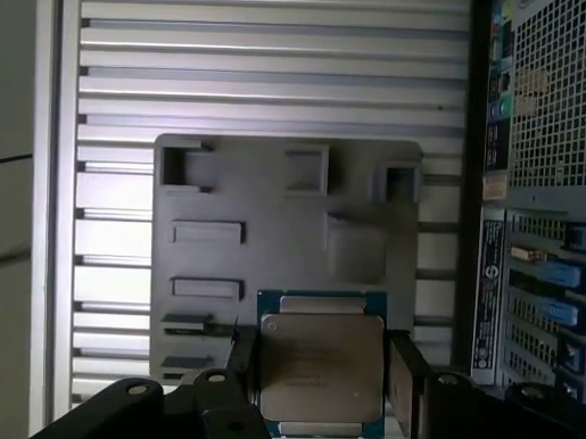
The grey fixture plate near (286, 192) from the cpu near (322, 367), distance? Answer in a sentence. Between the grey fixture plate near (286, 192) and the cpu near (322, 367), the distance is 0.202 meters.
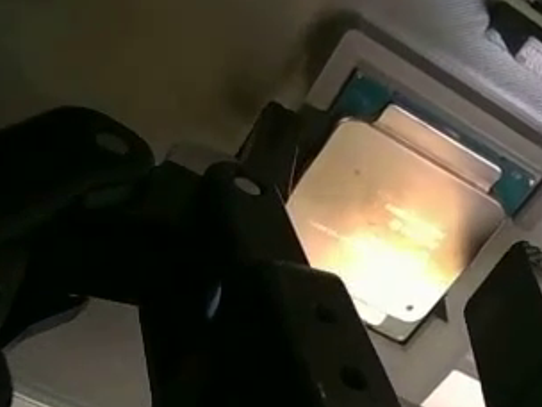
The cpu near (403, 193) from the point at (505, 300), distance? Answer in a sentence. Between the cpu near (403, 193) and the point at (505, 300), the distance is 0.030 meters.
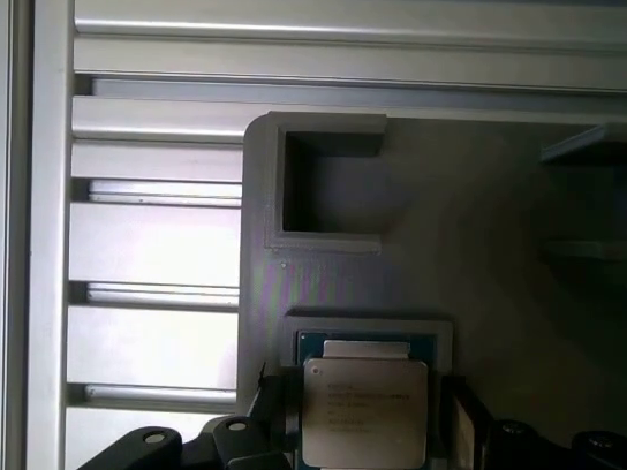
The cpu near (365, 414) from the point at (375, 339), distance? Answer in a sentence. Between the cpu near (365, 414) and the point at (375, 339), the distance is 0.025 meters.
